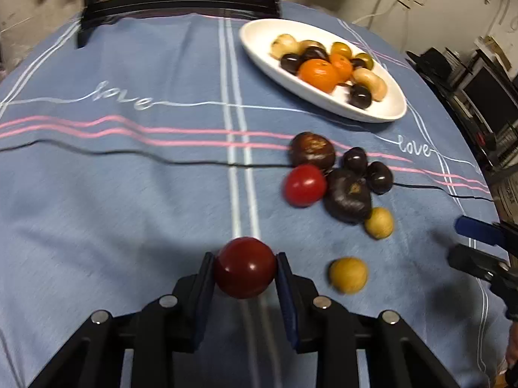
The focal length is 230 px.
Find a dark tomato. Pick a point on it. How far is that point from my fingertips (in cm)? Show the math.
Where the fingertips would meet: pixel (243, 259), depth ≈ 13.1 cm
Dark tomato: pixel (245, 267), depth ≈ 10.6 cm
Ahead = object depth - fingertip depth = 10.6 - 13.1 = -2.5 cm
Right of the fingertips ≈ 0.1 cm
Down from the fingertips ≈ -0.2 cm
Total distance = √(ahead² + right² + down²) = √((-2.5)² + 0.1² + (-0.2)²) = 2.5 cm
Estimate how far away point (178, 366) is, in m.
0.107
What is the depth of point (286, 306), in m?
0.087
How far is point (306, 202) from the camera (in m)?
0.168
